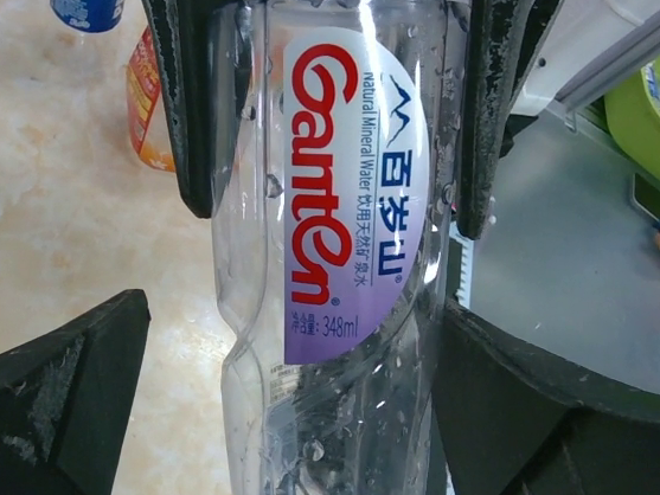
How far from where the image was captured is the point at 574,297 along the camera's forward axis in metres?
0.650

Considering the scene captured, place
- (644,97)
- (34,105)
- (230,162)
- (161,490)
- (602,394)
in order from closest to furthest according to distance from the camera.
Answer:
(602,394) → (230,162) → (161,490) → (34,105) → (644,97)

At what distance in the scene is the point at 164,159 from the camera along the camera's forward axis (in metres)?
0.413

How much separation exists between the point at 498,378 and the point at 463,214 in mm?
32

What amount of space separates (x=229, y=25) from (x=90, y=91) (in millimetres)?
401

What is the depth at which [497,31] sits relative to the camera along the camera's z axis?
3.60 inches

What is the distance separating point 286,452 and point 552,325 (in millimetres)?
560

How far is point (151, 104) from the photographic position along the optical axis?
1.220 feet

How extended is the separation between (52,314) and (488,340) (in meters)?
0.333

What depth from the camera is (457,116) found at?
10.1 cm

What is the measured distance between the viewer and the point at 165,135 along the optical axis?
0.395 meters

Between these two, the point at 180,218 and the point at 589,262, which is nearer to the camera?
the point at 180,218

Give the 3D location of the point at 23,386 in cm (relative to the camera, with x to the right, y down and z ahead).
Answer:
(-4.9, 2.2, 7.7)

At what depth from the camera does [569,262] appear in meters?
0.678

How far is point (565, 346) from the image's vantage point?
608 mm

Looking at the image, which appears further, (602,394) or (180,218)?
(180,218)

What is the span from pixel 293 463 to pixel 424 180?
0.071 meters

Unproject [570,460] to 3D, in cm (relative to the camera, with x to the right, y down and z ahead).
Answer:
(3.3, 3.0, 7.5)

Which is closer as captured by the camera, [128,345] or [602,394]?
[602,394]

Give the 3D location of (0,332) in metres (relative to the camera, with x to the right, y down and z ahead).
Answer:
(-0.223, 0.058, 0.326)

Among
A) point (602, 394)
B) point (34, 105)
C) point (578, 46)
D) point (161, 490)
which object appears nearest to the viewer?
point (602, 394)

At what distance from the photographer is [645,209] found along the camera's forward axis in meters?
0.815

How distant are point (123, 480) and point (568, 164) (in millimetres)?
711
